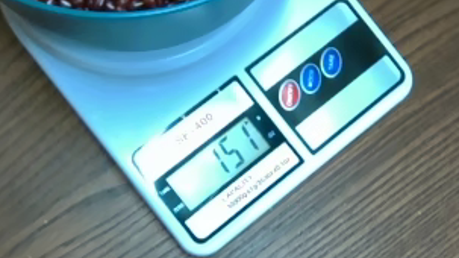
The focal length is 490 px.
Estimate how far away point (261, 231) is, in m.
0.26
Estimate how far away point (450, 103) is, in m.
0.27
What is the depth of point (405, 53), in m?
0.28
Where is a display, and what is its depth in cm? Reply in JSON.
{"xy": [221, 160], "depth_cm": 24.4}
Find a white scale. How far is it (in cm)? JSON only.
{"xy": [221, 114], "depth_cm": 24.7}
